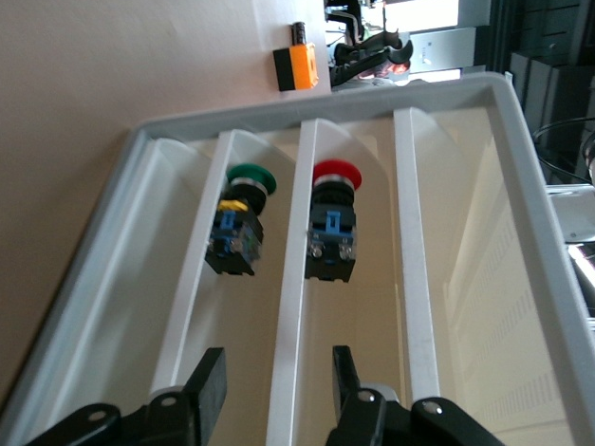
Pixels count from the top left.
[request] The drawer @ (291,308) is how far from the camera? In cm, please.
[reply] I'd say 19.5 centimetres.
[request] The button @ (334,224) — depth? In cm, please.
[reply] 22.4 centimetres.
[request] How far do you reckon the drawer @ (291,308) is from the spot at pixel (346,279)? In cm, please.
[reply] The distance is about 4.9 centimetres.
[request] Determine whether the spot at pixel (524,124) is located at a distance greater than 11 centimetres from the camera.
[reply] Yep
